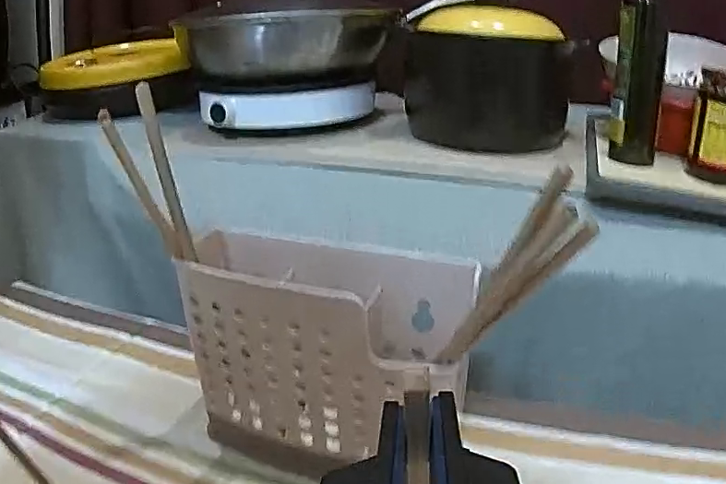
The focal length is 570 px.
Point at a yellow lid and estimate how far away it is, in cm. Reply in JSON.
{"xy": [467, 17], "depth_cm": 61.8}
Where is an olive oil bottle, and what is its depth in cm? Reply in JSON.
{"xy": [641, 21], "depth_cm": 54.4}
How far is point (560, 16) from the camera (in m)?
0.890
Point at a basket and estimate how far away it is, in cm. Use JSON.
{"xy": [303, 334], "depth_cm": 31.8}
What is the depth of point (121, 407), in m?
0.416
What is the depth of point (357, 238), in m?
0.581
